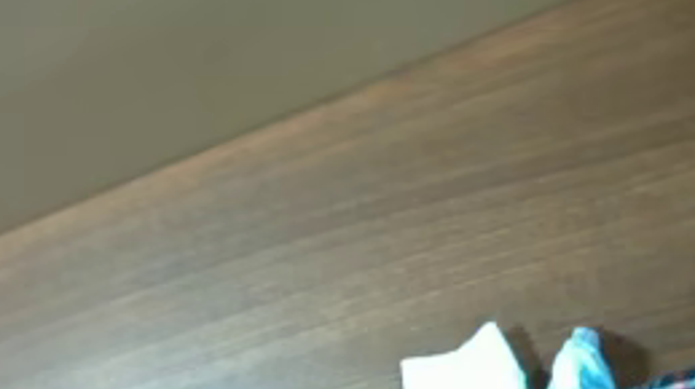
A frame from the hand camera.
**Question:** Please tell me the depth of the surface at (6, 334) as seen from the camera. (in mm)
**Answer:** It's 701 millimeters away.

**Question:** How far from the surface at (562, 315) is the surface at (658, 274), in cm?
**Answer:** They're about 5.9 centimeters apart.

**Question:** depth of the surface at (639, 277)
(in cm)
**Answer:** Depth: 47.7 centimeters.

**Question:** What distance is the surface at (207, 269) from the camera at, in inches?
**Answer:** The camera is 24.8 inches from the surface at (207, 269).

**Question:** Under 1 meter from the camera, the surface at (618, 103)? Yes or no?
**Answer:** yes

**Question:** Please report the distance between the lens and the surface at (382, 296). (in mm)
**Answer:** It's roughly 553 millimeters from the lens.

